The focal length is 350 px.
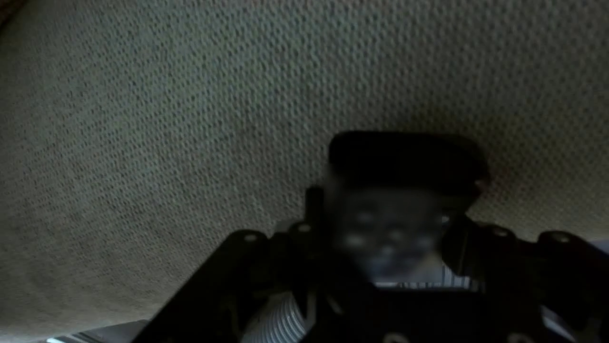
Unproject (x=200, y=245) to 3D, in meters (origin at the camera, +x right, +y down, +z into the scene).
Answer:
(-0.057, 0.039, 0.187)

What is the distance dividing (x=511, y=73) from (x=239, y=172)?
4.52 inches

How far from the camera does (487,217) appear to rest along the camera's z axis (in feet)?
0.549

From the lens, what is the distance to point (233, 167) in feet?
0.516

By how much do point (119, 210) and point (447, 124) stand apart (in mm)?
163

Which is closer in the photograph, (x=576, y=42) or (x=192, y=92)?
(x=576, y=42)

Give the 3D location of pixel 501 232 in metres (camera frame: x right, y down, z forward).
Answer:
(0.069, 0.021, 0.125)

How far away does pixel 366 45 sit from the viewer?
0.427ft

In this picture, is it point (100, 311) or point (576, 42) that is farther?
point (100, 311)

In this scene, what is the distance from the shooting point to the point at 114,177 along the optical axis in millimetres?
172

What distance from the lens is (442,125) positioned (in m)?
0.138

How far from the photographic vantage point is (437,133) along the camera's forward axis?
14.0 cm

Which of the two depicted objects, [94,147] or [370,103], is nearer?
[370,103]

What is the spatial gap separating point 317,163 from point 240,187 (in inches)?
1.52

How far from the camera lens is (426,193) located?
0.411ft

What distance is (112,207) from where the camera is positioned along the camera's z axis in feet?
0.594

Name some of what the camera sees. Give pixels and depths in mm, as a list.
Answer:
- remote (399, 209): 130 mm

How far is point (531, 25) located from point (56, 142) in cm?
21.2
